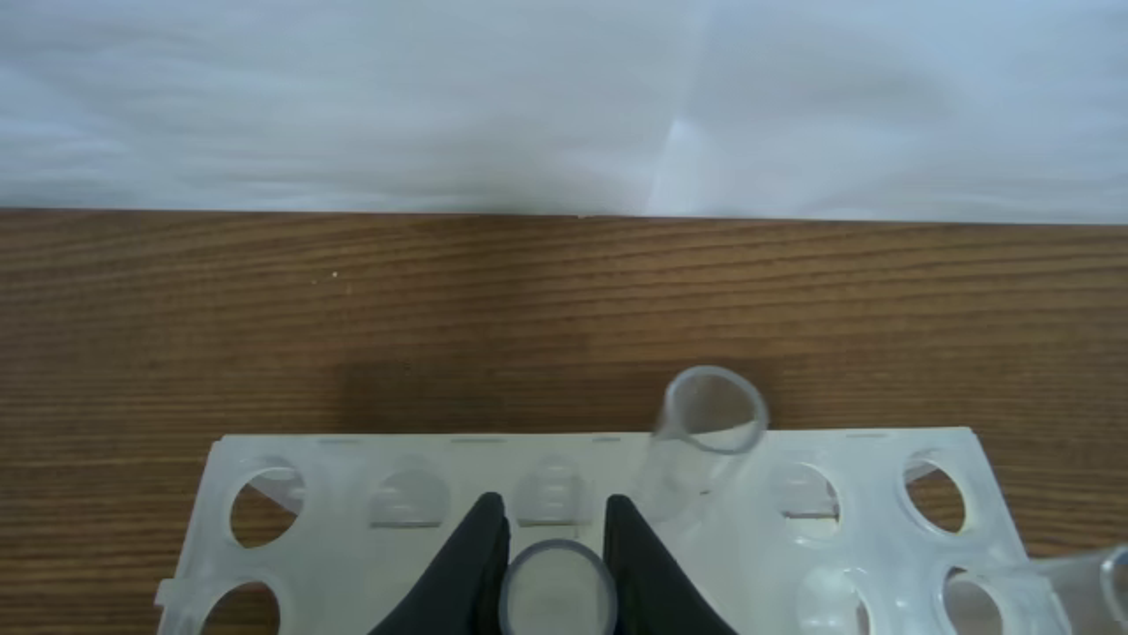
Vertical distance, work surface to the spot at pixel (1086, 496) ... 0.0 cm.
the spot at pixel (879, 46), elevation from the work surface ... 9.6 cm.
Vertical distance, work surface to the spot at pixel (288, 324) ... 0.0 cm.
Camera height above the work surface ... 21.9 cm.
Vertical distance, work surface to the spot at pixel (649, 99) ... 7.0 cm.
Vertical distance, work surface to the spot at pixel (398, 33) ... 9.5 cm.
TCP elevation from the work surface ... 11.7 cm.
